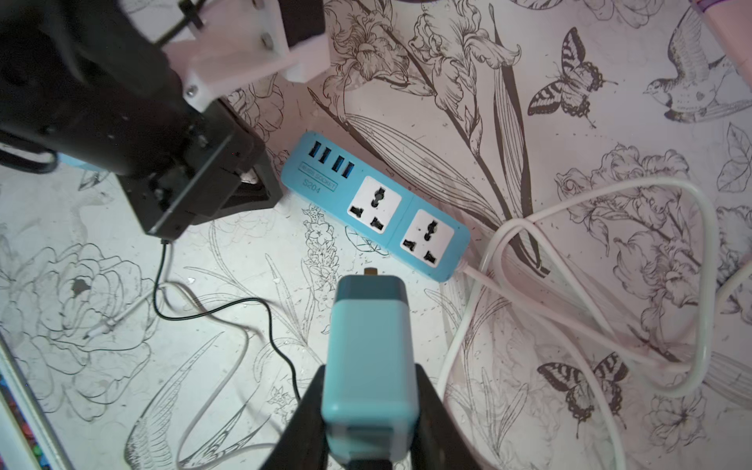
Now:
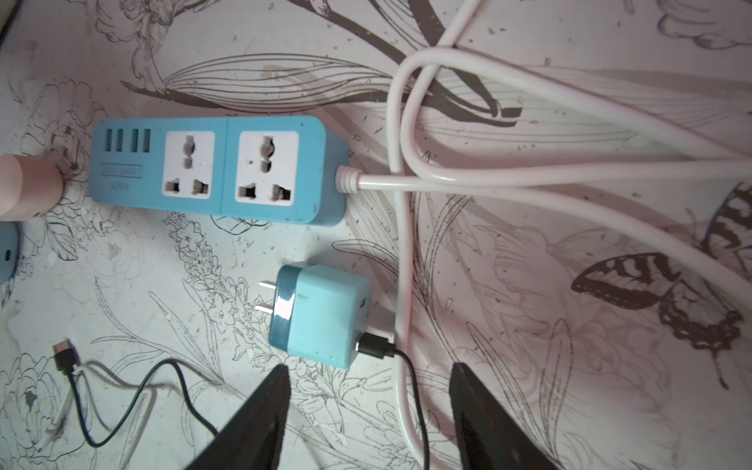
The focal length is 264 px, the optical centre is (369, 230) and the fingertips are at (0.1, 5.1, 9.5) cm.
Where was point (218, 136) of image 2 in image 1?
[403, 201]
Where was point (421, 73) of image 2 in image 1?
[515, 228]
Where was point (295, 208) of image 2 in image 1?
[436, 270]
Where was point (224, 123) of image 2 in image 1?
[410, 196]
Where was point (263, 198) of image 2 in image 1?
[417, 254]
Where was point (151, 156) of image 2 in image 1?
[348, 182]
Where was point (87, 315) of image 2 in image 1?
[191, 244]
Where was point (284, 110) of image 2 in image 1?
[428, 193]
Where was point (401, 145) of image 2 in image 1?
[493, 260]
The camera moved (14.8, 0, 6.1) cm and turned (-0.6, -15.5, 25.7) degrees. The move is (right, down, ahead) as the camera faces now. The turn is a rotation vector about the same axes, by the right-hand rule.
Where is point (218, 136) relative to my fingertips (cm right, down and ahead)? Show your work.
In image 1: (403, 201)
Lens distortion: small
Corrected for the turn = (403, 201) rotated by (0.6, 15.5, -25.7) degrees = (459, 167)
Shift in x = 459 − 218 = 241 px
Pixels from centre = 459 − 369 = 90 px
Depth = (focal length × move right − pixels from centre × move ahead) / shift = (264 × 14.8 − 90 × 6.1) / 241 = (3907.2 − 549) / 241 = 3358.2 / 241 = 13.9 cm
Right of the camera ≈ -7.9 cm
Down from the camera ≈ -4.6 cm
From the fingertips = (right, down, depth) − fingertips = (-7.9, -4.6, 13.9) − (0.1, 5.1, 9.5) = (-8.0, -9.7, 4.4) cm
Between the fingers? no
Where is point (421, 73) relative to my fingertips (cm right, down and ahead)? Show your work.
In image 1: (515, 228)
Lens distortion: small
Corrected for the turn = (515, 228) rotated by (0.6, 15.5, -25.7) degrees = (604, 130)
Shift in x = 604 − 421 = 183 px
Pixels from centre = 604 − 369 = 235 px
Depth = (focal length × move right − pixels from centre × move ahead) / shift = (264 × 14.8 − 235 × 6.1) / 183 = (3907.2 − 1433.5) / 183 = 2473.7 / 183 = 13.5 cm
Right of the camera ≈ 2.7 cm
Down from the camera ≈ -7.4 cm
From the fingertips = (right, down, depth) − fingertips = (2.7, -7.4, 13.5) − (0.1, 5.1, 9.5) = (2.6, -12.5, 4.0) cm
Between the fingers? no
